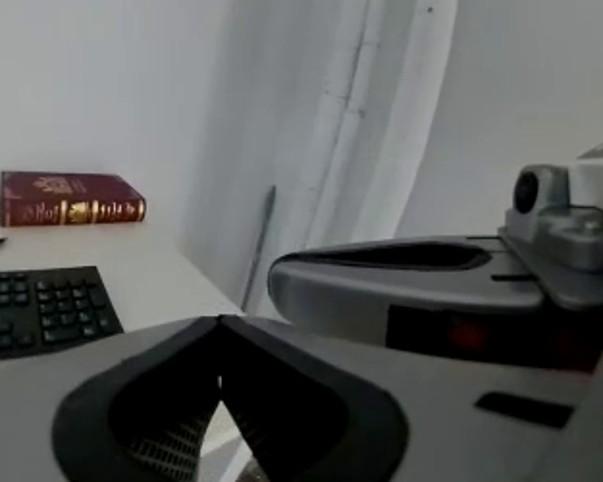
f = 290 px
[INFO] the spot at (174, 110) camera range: 63.6 centimetres.
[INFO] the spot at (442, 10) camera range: 47.8 centimetres.
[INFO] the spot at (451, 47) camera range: 63.9 centimetres.
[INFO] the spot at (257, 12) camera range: 68.1 centimetres.
